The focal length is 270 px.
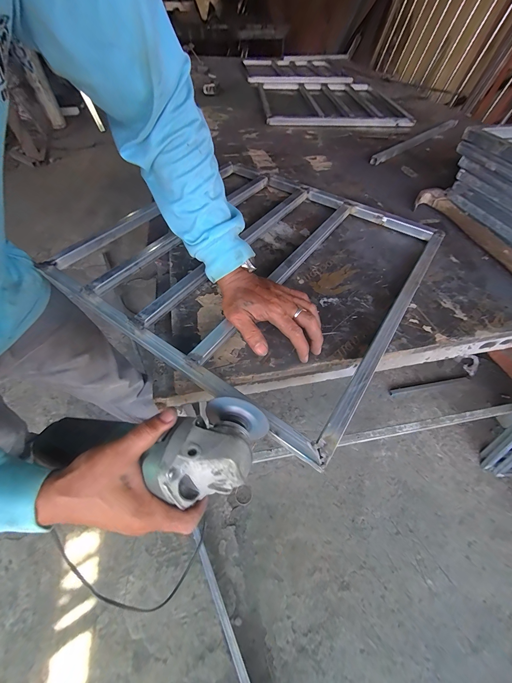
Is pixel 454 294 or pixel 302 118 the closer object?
pixel 454 294

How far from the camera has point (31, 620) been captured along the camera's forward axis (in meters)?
0.74

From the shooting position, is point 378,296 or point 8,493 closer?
point 8,493

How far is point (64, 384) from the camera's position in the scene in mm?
580

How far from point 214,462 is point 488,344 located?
48.3 centimetres

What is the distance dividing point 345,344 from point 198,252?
252 mm

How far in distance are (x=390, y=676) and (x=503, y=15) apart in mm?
2501

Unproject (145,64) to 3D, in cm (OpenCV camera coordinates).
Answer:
(-10.4, -26.0, 25.4)

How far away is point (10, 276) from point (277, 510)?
0.95 meters

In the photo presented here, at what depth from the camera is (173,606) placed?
0.76 m

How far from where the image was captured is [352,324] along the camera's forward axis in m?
0.43

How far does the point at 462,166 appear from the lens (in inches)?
23.01

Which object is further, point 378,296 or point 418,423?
point 418,423

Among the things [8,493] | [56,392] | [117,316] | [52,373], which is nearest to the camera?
[8,493]

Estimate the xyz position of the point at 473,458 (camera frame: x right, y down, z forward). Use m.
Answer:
(0.809, 0.435, 1.007)

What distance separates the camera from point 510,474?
37.80 inches

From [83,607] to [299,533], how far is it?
652 mm

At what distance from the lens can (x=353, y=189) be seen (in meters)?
0.69

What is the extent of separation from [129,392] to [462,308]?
2.476 ft

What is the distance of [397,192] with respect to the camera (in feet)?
2.27

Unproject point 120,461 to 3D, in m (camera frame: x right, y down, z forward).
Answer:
(-0.120, 0.107, 0.241)

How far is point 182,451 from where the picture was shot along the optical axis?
0.802 feet

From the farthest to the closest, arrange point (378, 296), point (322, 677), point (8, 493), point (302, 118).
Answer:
point (302, 118)
point (322, 677)
point (378, 296)
point (8, 493)
